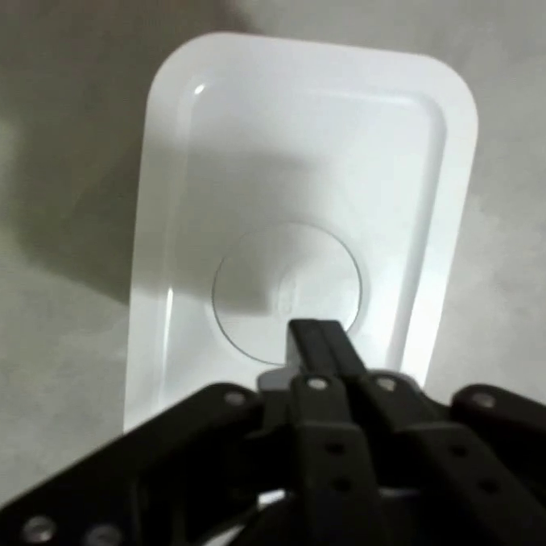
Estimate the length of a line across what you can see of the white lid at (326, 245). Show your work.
Real size ~ 10.6 cm
Endpoints: (136, 228), (453, 257)
Size in the image = sqrt((453 - 136)**2 + (257 - 228)**2) = 318 px
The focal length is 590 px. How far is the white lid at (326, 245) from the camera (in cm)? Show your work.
Depth = focal length * real size / size in the image = 590 * 10.6 / 318 = 19.7 cm
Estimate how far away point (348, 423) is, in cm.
10.8
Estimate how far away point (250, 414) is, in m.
0.12
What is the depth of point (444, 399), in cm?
39.4
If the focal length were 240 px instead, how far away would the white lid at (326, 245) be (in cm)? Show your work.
Depth = focal length * real size / size in the image = 240 * 10.6 / 318 = 8.0 cm
